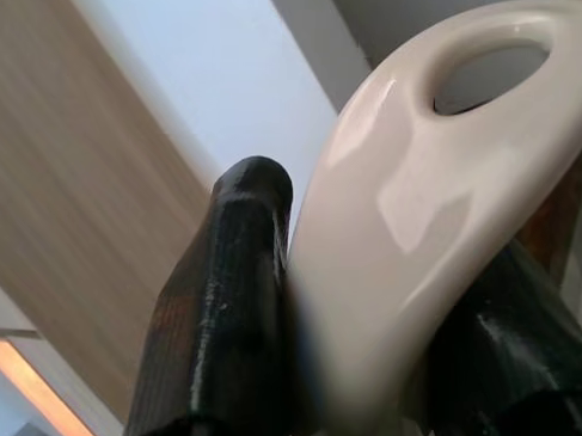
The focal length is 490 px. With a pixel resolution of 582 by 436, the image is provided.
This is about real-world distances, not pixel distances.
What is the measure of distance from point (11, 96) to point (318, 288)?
3.315 ft

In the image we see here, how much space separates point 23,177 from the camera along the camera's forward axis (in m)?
0.89

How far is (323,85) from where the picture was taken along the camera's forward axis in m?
0.83

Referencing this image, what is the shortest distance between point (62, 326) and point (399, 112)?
971 millimetres

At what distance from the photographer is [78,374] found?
904mm

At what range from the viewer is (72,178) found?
0.94m

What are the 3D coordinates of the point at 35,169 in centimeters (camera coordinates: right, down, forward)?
(-48.6, -9.3, 89.7)

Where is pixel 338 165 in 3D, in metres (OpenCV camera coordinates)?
(0.007, -0.007, 0.066)

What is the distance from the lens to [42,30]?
91.7cm

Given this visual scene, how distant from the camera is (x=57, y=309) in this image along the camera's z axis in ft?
2.96

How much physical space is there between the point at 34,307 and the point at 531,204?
973mm

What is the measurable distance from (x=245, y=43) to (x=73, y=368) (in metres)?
0.68

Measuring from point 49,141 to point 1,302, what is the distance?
0.33 m

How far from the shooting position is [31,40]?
0.91m

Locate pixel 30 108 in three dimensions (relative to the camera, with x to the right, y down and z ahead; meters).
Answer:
(-0.503, -0.212, 0.903)

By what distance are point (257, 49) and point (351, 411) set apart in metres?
0.85

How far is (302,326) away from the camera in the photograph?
63 mm

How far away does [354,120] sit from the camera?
0.07 m
